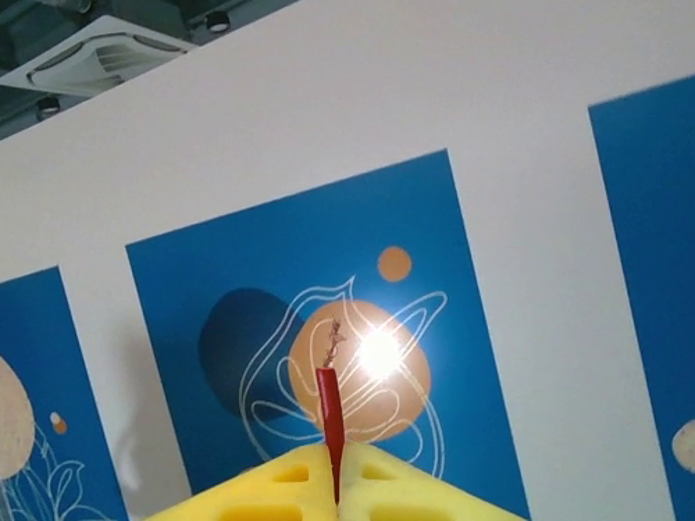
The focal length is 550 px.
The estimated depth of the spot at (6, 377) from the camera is 31 inches.
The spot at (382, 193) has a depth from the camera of 22 inches.
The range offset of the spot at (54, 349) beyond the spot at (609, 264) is 10 inches.
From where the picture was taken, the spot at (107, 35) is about 117 inches away.
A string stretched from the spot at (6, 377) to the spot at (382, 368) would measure 23 inches.
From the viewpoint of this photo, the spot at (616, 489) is 20 inches away.
